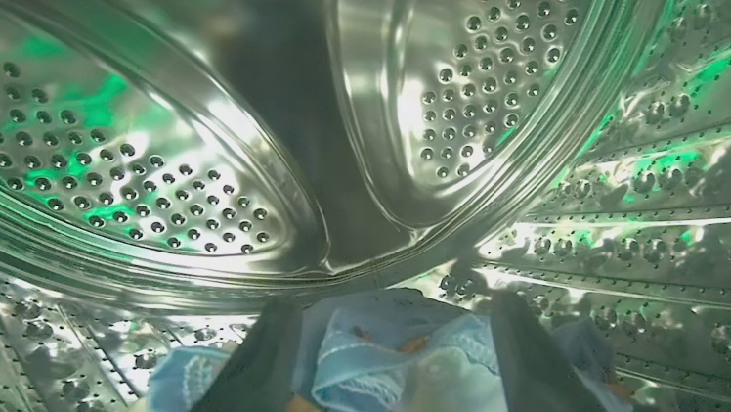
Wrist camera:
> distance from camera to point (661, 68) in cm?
25.7 cm
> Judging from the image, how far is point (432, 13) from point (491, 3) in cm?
3.7 cm
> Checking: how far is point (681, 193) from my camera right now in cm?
23.5 cm
